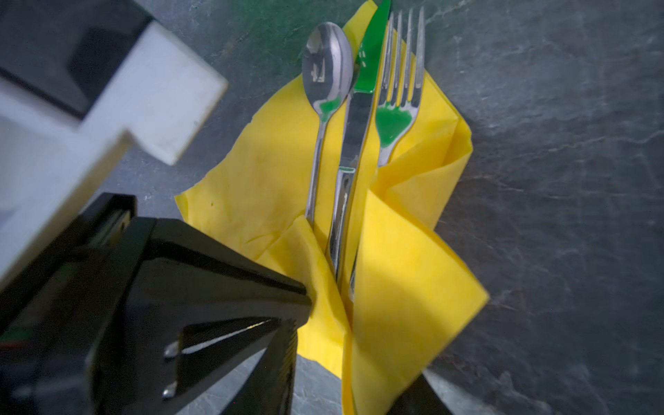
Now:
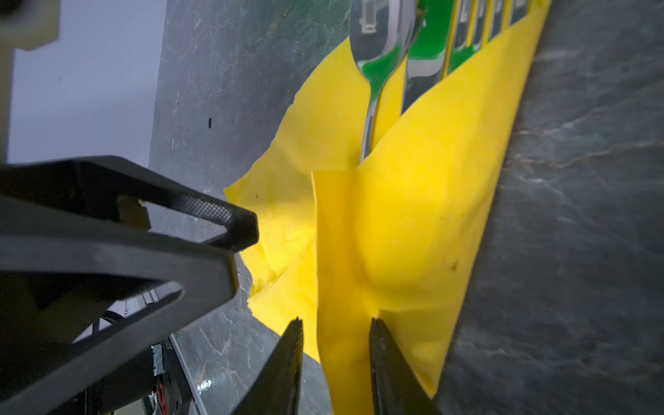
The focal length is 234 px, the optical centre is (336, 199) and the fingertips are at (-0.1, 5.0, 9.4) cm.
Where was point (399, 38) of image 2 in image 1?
[341, 91]
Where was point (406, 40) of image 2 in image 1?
[345, 90]
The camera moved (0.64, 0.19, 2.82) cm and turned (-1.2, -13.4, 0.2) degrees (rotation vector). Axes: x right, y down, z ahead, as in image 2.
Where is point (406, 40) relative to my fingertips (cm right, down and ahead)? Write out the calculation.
Same point in image 1: (345, 90)
Lens distortion: small
Without the rotation = (345, 90) rotated by (1.2, 13.4, -0.2) degrees = (401, 80)
Shift in y = 80 - 40 = 40 px
Pixels from centre = 80 - 199 = -119 px
Depth = (focal length * move down - pixels from centre * move ahead) / shift = (234 * 0.19 - (-119) * 2.82) / 40 = (44.46 - (-335.58)) / 40 = 380.04 / 40 = 9.5 cm
Right of the camera ≈ 2.8 cm
Down from the camera ≈ -6.1 cm
From the fingertips = (right, down, depth) - fingertips = (2.8, -6.1, 9.5) - (-0.1, 5.0, 9.4) = (2.9, -11.1, 0.1) cm
Would the fingertips close on that exact spot? no
